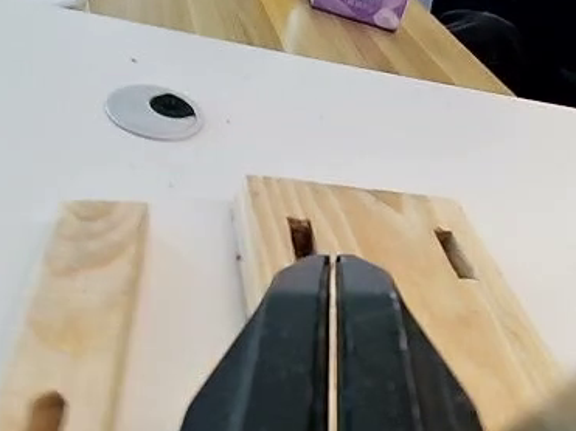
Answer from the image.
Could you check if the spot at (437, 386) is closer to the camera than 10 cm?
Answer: yes
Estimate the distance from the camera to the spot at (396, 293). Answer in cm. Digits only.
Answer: 8
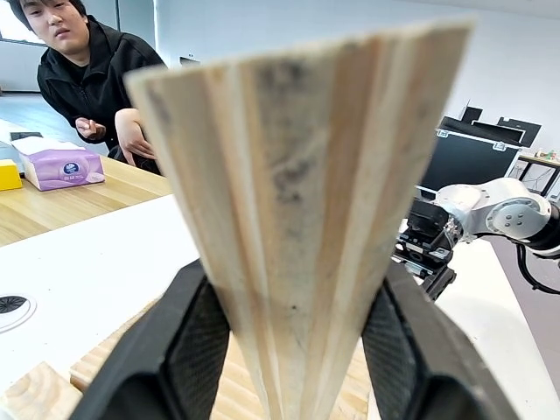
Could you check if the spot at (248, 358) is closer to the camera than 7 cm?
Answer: no
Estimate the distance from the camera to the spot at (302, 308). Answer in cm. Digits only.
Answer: 6
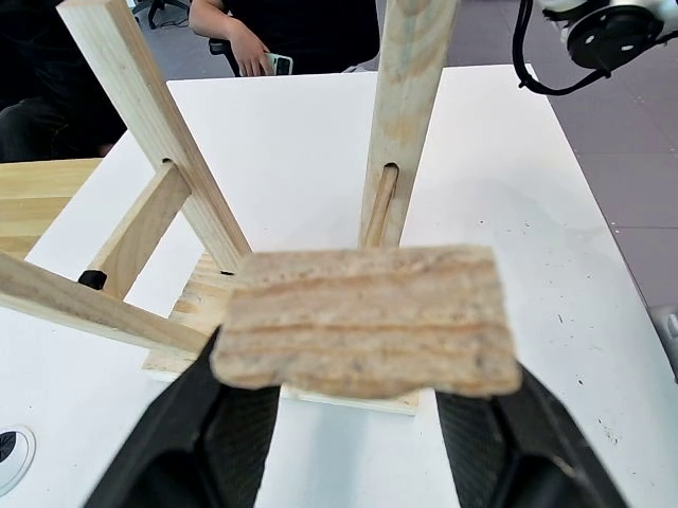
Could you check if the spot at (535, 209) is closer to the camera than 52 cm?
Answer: yes
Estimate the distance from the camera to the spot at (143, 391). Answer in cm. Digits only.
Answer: 28
